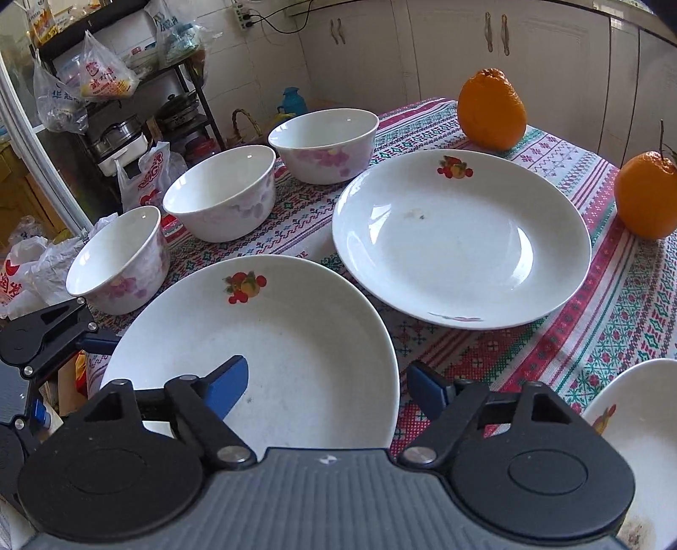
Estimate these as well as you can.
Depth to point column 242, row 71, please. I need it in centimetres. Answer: around 131.7 cm
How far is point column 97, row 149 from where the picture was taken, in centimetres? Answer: around 92.8 cm
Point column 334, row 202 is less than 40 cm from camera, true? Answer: yes
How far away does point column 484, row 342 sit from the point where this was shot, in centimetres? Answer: around 16.1 cm
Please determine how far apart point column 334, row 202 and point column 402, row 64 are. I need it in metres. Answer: around 1.139 m
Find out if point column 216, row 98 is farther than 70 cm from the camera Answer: yes
